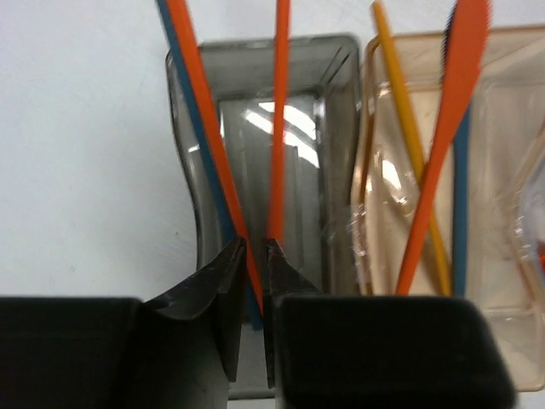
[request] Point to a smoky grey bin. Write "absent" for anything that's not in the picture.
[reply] (335, 64)
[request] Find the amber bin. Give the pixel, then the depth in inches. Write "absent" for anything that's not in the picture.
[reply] (498, 214), 7.3 inches
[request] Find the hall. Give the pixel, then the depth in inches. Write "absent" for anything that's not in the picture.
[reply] absent
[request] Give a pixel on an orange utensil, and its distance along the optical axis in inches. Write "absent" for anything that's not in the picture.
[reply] (205, 94), 5.5 inches
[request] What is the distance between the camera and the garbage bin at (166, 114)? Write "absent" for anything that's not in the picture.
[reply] absent
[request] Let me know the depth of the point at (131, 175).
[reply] approximately 8.2 inches
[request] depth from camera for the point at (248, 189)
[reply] approximately 8.0 inches
